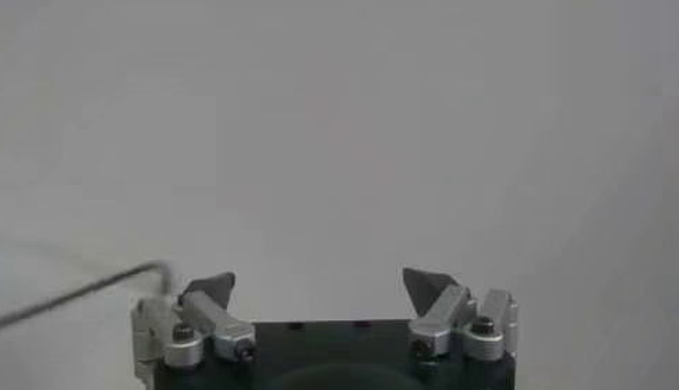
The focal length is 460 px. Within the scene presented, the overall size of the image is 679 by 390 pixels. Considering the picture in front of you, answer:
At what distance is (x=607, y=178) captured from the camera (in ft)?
1.38

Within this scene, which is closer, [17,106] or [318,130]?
[318,130]

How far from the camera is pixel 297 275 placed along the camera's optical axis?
50.0 cm

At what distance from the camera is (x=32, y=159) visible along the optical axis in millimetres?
547

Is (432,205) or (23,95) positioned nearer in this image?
(432,205)

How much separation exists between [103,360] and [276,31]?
352mm

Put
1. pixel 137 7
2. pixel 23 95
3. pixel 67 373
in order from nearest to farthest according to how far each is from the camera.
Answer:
pixel 67 373
pixel 137 7
pixel 23 95

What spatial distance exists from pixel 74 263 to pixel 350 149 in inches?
14.84

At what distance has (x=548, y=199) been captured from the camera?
0.43 metres

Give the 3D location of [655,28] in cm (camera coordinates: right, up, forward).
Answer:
(25.7, 13.6, 38.6)

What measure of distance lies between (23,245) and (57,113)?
184 mm

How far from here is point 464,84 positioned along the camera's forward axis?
0.42 m

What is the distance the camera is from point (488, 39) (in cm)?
41.1

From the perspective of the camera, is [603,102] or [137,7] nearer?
[603,102]

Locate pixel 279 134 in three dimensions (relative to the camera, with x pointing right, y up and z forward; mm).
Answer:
(-62, 62, 468)

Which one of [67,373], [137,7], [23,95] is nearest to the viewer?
[67,373]

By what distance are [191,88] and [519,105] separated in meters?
0.32

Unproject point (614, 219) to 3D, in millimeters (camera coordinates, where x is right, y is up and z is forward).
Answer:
(245, -21, 428)

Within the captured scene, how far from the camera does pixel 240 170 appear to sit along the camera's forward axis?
0.48 metres

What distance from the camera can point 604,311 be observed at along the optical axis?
0.45 meters

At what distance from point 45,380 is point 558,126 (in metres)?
0.50

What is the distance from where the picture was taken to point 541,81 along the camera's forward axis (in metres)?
0.41

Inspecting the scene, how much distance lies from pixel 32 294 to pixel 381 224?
0.39 meters
